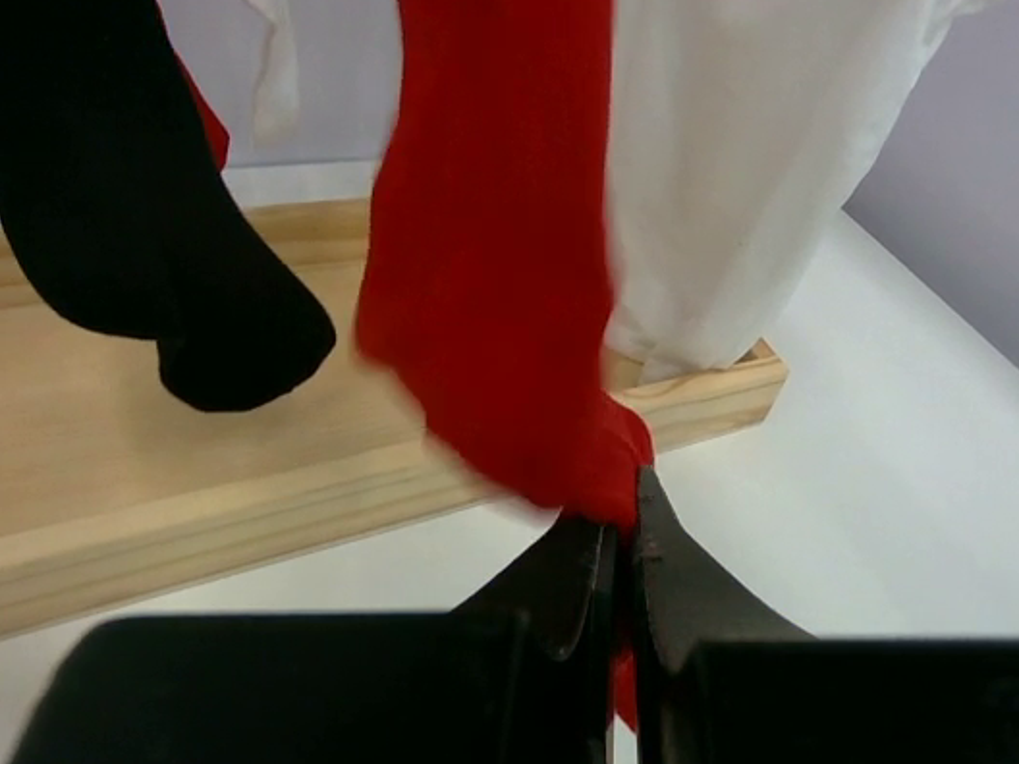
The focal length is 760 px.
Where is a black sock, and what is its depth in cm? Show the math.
Pixel: (128, 234)
Endpoints: (4, 227), (200, 127)
Span in the image = √((200 - 4)² + (227 - 127)²) = 220 px
Real span ≈ 7.1 cm
Distance = focal length × real span / span in the image = 760 × 7.1 / 220 = 24.5 cm
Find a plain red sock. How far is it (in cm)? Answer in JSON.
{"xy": [487, 296], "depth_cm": 12.0}
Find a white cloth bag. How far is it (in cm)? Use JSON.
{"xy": [774, 45], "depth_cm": 36.5}
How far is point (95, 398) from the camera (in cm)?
41.4
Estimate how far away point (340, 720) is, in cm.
3.2
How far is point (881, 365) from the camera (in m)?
0.610
